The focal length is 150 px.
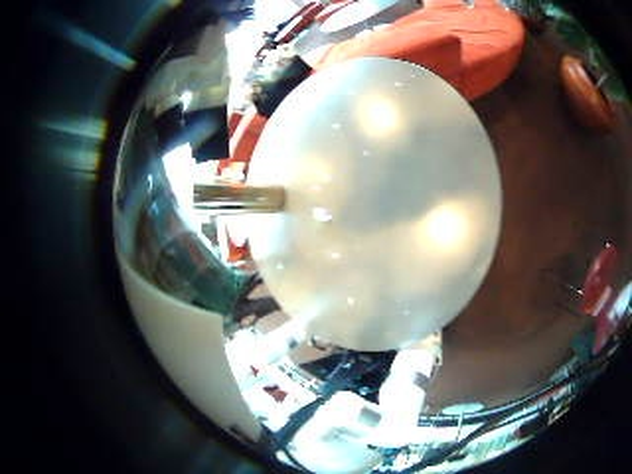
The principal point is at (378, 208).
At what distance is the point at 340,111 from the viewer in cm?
32.5

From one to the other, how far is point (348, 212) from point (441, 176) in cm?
20.0

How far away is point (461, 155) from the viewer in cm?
22.7

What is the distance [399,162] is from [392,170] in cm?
2.1

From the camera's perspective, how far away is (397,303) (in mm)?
275

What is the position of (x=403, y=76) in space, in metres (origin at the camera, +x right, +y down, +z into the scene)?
(0.055, -0.299, 0.260)

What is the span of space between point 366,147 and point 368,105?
0.10 m

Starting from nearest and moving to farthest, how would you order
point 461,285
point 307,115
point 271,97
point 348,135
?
1. point 461,285
2. point 348,135
3. point 307,115
4. point 271,97

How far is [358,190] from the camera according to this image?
0.31 m

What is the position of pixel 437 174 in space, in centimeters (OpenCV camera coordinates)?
(10.2, -5.9, 24.5)

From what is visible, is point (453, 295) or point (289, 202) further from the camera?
point (289, 202)

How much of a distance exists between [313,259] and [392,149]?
1.100 feet

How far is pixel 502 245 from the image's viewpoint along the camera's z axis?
2.602ft

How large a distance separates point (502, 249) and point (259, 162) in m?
1.43

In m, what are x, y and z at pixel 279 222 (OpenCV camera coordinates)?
(-0.322, 0.044, 0.422)

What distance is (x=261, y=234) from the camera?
1.568 feet

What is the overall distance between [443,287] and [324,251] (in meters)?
0.28

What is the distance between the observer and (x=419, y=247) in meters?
0.26

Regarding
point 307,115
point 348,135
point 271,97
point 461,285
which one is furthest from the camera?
point 271,97

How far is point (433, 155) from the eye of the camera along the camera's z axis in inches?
9.70

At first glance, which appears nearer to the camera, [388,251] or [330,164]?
[388,251]

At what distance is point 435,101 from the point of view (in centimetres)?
23.9
